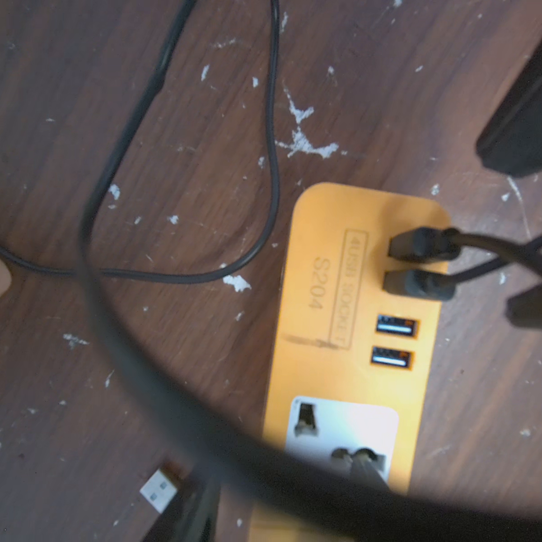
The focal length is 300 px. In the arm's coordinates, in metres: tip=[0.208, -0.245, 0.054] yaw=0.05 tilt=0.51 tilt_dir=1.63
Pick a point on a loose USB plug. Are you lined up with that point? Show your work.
Loose USB plug: at (159, 490)
Going straight down, the gripper lands at: (280, 447)
Error right in the image ~ -0.052 m
Error up in the image ~ -0.030 m
Image right, in the arm's axes = (cos(yaw), sin(yaw)) = (cos(0.05), sin(0.05)) = (0.999, 0.050)
Image up, in the arm's axes = (-sin(yaw), cos(yaw)) = (-0.050, 0.999)
Move = error right * image right + error up * image up = -0.052 * (0.999, 0.050) + (-0.030) * (-0.050, 0.999) = (-0.050, -0.033) m
New position = tip + move = (0.208, -0.245) + (-0.050, -0.033) = (0.158, -0.278) m
Distance to move = sqrt((-0.050)**2 + (-0.033)**2) = 0.060 m
Lined up (within 0.02 m)? 0.060 >= 0.02, so no
